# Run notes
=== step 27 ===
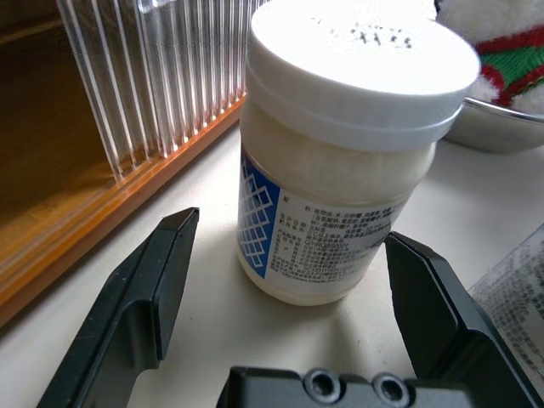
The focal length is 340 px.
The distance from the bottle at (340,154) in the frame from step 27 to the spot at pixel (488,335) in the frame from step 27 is 0.05 metres.
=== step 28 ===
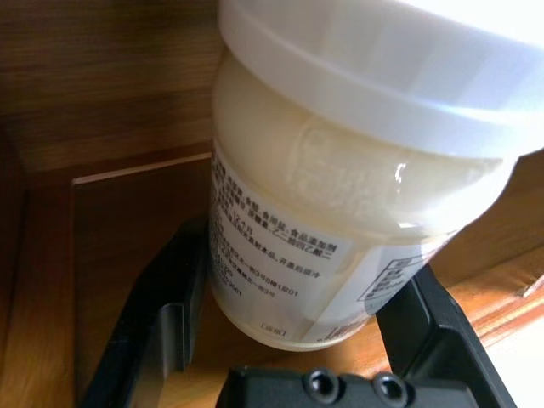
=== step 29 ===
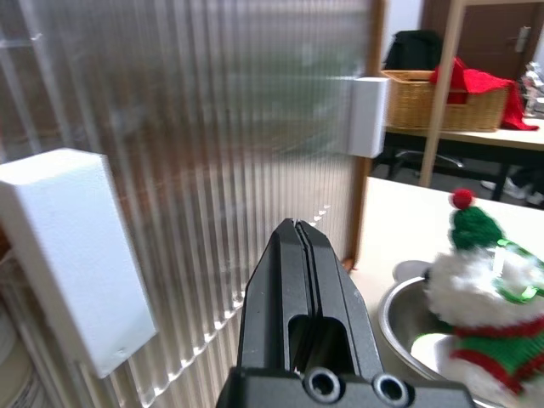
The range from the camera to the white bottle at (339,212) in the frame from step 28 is 0.05 metres.
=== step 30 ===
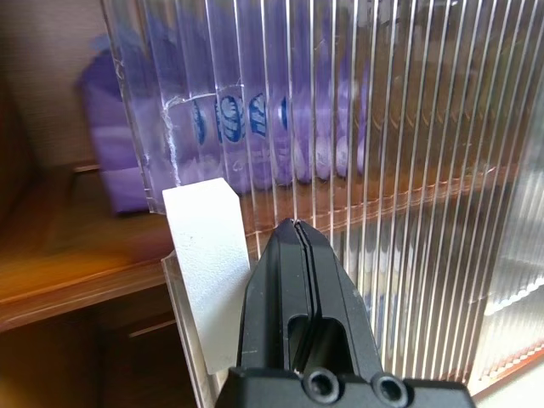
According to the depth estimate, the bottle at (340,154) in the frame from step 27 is 0.08 metres from the camera.
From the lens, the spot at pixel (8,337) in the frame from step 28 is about 0.10 metres away.
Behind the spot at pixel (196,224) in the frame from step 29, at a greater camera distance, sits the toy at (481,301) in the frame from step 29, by 0.09 metres.
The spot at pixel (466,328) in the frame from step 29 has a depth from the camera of 0.25 metres.
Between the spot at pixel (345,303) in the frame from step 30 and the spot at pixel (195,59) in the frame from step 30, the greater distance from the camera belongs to the spot at pixel (195,59) in the frame from step 30.
